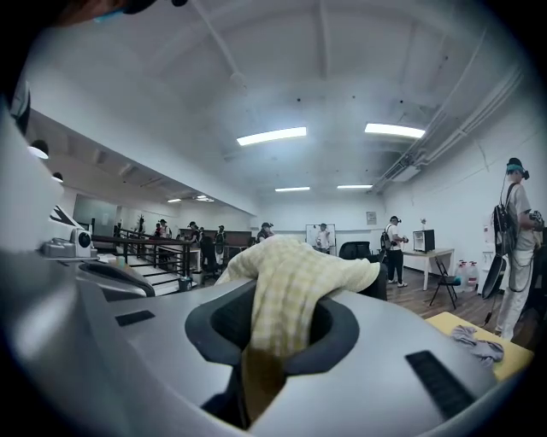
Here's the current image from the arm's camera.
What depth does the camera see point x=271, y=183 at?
5.47 metres
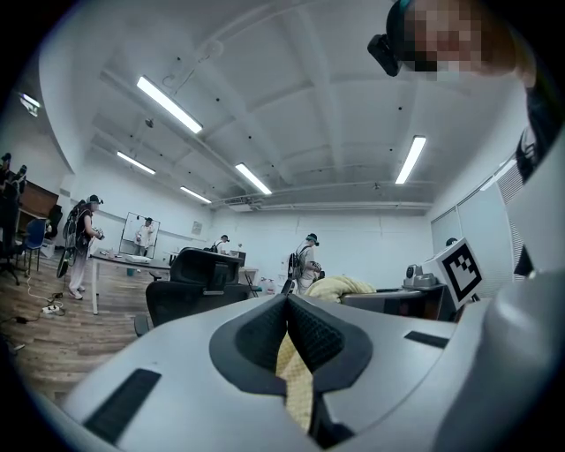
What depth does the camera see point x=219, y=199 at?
4.84 metres
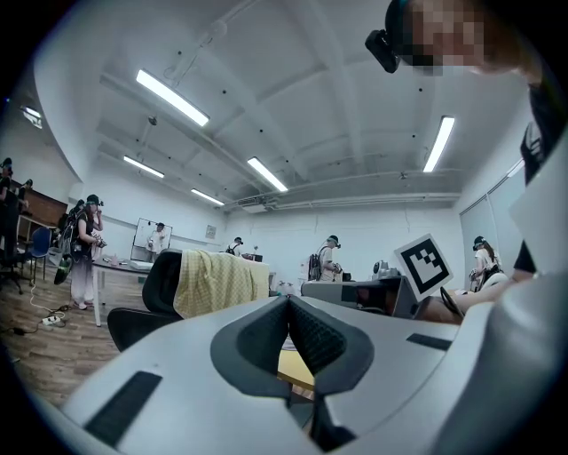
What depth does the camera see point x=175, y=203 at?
4.14 metres
